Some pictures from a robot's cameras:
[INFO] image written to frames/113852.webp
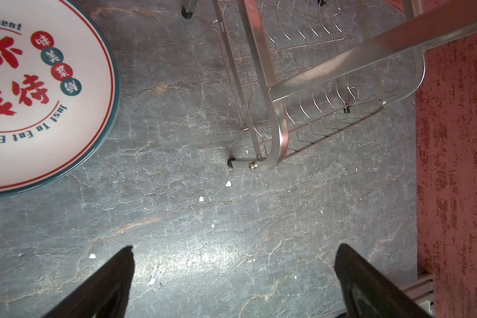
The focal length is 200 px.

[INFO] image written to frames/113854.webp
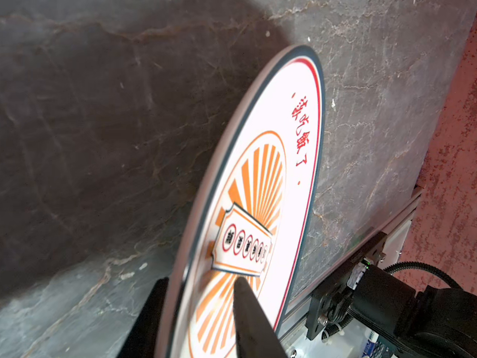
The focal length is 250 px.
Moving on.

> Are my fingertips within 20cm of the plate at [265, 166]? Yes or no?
Yes
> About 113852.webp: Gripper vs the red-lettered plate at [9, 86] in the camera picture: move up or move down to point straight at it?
Up
